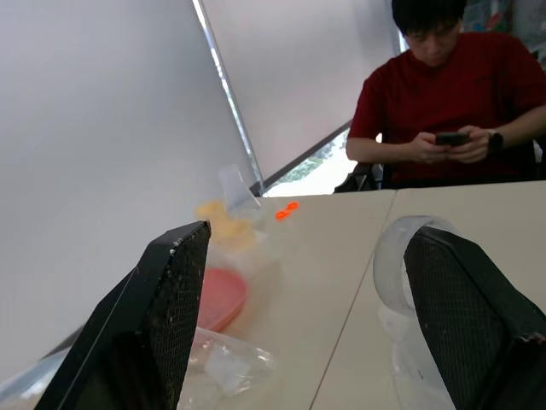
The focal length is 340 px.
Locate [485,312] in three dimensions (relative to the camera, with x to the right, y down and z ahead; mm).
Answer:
(42, 21, 64)

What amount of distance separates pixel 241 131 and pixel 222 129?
0.085 meters

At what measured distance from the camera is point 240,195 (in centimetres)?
71.8

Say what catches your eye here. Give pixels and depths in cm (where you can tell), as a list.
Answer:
- phone (453, 137): 84.0 cm
- table (342, 256)
- red shirt (448, 94)
- syringe plunger (394, 261)
- pink dish (224, 295)

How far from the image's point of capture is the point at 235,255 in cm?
53.2

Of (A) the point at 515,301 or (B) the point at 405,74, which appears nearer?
(A) the point at 515,301

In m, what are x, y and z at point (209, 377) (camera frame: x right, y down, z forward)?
(-0.070, 0.195, 0.378)

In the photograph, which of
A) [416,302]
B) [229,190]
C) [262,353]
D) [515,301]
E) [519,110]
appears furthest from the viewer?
[519,110]

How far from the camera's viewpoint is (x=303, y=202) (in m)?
0.757

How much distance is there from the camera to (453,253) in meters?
0.077

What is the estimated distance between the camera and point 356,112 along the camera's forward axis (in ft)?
3.941

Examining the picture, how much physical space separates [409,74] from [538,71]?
33.9 cm

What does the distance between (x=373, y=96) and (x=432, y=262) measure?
1.164 metres

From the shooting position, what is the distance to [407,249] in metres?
0.098

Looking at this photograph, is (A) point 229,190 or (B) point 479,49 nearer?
(A) point 229,190

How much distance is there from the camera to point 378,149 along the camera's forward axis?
1121mm

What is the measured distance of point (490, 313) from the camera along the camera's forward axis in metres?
0.063

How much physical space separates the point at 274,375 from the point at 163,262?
0.354m
